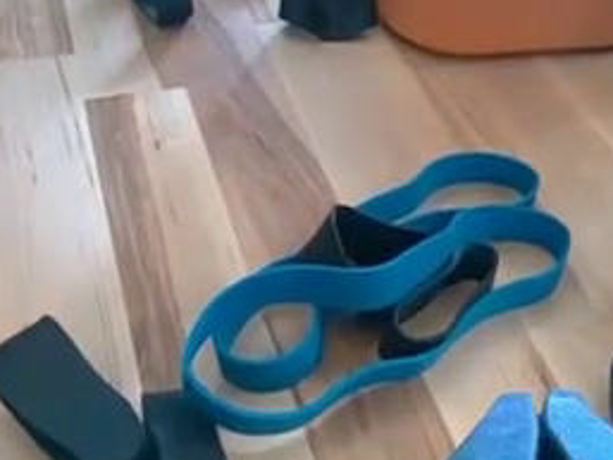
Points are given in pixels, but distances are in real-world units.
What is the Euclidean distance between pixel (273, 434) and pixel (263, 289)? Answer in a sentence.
It's about 48 mm.
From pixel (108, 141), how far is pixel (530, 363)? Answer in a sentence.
I'd say 203 mm.
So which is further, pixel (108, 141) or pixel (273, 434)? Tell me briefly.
Pixel (108, 141), I'd say.
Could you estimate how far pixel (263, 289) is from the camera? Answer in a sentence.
I'd estimate 258 mm.
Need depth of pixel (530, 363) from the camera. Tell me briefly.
Approximately 261 mm.
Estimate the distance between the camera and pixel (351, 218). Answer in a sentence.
The depth is 266 mm.
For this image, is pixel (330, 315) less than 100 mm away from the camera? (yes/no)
no
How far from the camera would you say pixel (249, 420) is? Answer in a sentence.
The camera is 232 mm from pixel (249, 420).
